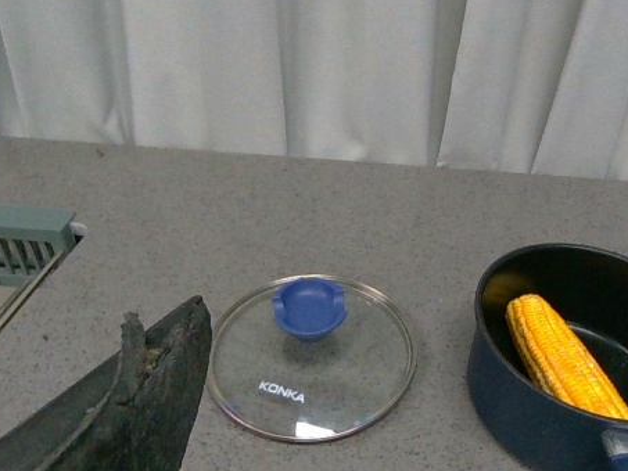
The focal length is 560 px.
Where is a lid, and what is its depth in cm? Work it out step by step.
Location: (314, 353)
Edges: (302, 440), (324, 275)
Apparent size = sqrt((324 - 302)^2 + (440 - 275)^2) = 166 px
Real size: about 12.3 cm
Depth = focal length * real size / apparent size = 560 * 12.3 / 166 = 41.5 cm
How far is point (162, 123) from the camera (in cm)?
70.7
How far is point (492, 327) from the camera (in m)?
0.449
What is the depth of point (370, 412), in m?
0.404
